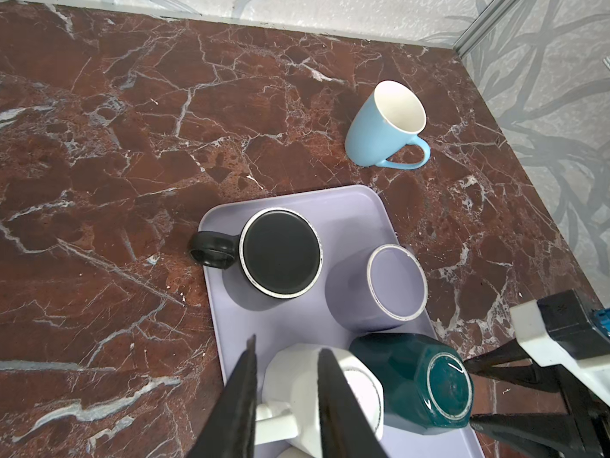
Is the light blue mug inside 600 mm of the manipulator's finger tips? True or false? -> true
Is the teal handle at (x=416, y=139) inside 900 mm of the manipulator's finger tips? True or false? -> true
